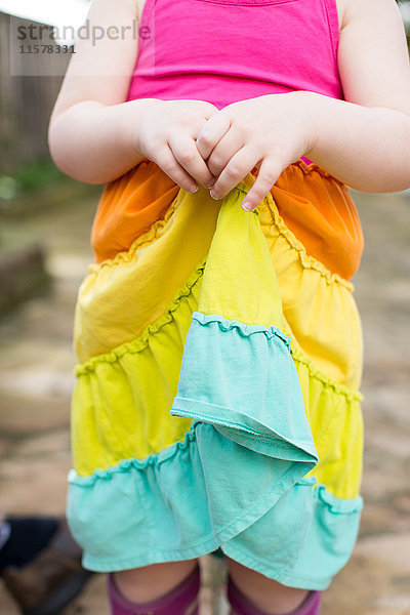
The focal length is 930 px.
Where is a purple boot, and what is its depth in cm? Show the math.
Pixel: (160, 605)
Opposite edges: (110, 604), (197, 597)
Apparent size = sqrt((197 - 110)**2 + (604 - 597)**2) = 87 px
Physical size ~ 8.9 cm
Distance from the camera = focal length * physical size / apparent size = 930 * 8.9 / 87 = 95.1 cm
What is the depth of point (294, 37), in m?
0.84
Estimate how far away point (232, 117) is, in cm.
73.4
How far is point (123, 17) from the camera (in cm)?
88.0
